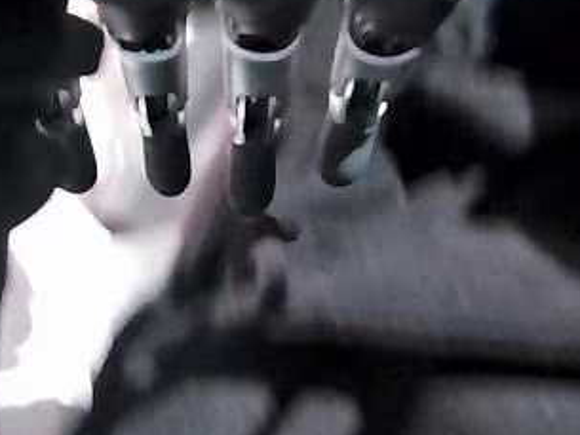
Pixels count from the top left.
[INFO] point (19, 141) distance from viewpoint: 7 centimeters
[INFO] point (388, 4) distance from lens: 9 centimeters
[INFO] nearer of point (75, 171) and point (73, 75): point (73, 75)
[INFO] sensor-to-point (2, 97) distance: 6 centimeters
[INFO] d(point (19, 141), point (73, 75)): 1 centimeter
